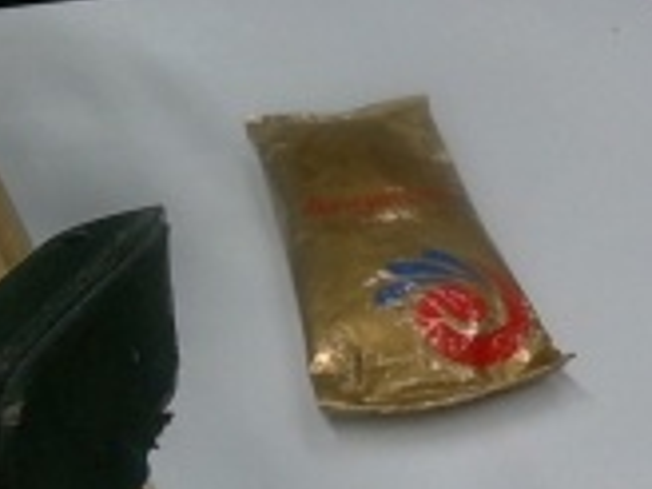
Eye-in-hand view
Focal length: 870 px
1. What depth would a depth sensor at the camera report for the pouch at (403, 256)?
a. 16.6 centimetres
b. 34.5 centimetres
b
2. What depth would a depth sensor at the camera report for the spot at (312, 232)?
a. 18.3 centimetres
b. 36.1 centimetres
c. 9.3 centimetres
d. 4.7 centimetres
b
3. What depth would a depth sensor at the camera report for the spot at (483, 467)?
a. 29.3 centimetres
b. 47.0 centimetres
a
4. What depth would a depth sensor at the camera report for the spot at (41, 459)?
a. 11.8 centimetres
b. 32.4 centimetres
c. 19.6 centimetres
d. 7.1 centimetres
d
